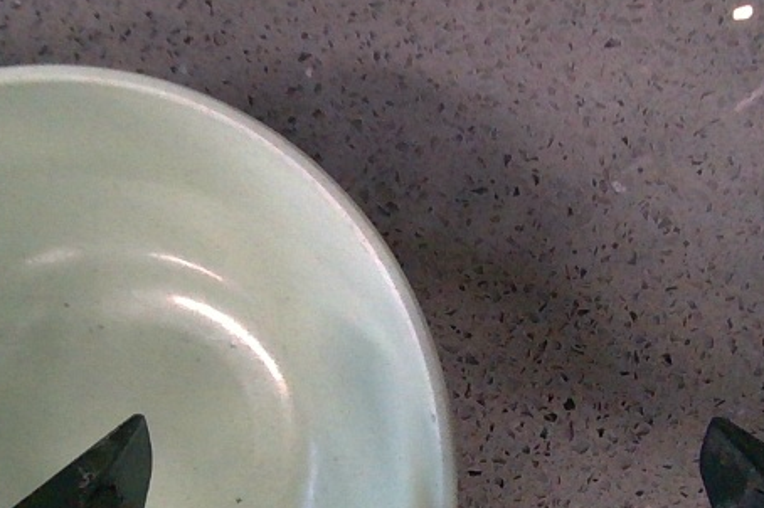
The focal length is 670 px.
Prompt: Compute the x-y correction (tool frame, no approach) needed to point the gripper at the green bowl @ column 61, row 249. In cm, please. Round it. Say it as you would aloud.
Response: seven centimetres to the left, then zero centimetres up

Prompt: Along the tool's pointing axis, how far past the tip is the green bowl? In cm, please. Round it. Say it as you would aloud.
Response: five centimetres

